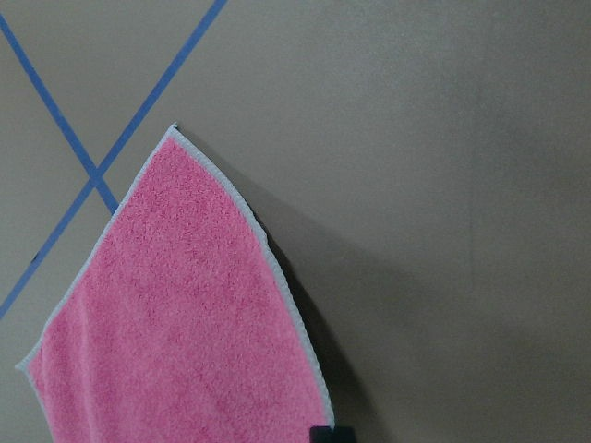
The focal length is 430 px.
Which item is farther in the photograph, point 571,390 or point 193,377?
point 193,377

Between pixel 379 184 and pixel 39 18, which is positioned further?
pixel 39 18

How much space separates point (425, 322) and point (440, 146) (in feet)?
0.28

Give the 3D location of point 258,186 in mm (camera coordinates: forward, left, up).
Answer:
(261, 23, 20)

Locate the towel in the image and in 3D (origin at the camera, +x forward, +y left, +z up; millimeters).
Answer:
(184, 322), at (269, 70, -65)

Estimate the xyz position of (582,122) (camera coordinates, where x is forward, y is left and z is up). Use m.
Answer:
(0.183, -0.123, 0.042)

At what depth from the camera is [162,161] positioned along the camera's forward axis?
0.989 ft

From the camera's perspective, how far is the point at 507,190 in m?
0.19

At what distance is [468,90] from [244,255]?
0.15 metres

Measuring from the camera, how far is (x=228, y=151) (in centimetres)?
27.7

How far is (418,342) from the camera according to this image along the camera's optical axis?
0.20 metres

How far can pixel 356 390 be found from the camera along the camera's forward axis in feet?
0.70

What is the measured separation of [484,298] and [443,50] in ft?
0.41

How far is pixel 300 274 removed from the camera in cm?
23.8

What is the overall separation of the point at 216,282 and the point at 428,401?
0.443 feet

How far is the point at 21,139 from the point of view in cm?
40.4

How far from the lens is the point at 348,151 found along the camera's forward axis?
23.5 centimetres

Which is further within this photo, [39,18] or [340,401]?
[39,18]
